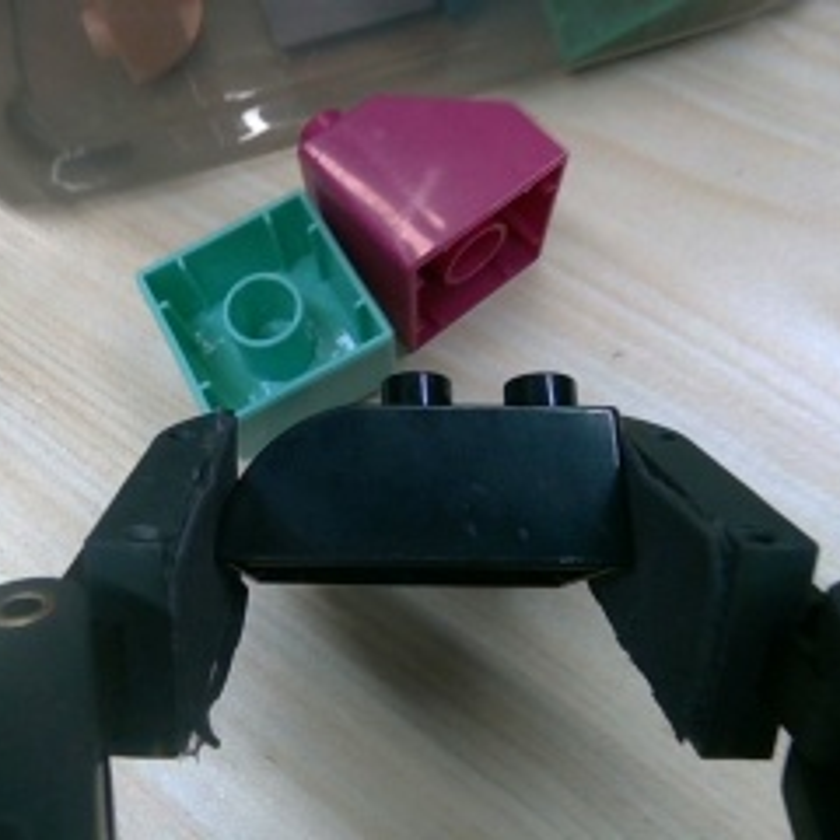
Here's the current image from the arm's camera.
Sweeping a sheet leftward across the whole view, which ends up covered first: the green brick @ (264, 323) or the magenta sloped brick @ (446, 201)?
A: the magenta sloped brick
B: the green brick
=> A: the magenta sloped brick
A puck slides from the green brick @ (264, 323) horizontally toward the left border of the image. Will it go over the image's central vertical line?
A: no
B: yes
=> A: no
